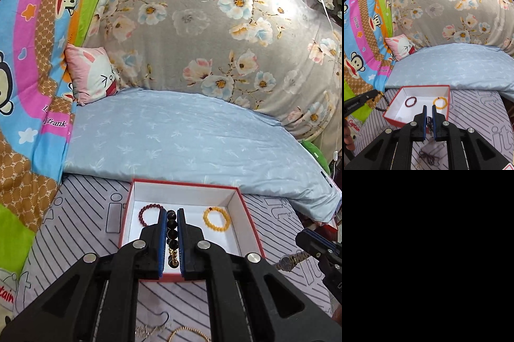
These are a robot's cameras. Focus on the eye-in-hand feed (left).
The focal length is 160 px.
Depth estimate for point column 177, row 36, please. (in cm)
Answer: 71.7 cm
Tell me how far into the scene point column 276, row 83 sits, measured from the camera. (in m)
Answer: 0.843 m
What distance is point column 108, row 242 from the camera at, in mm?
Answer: 263 mm
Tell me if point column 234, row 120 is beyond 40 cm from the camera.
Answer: Yes
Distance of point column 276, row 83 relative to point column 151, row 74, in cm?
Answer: 87.9 cm
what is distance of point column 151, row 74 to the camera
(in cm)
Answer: 91.5 cm
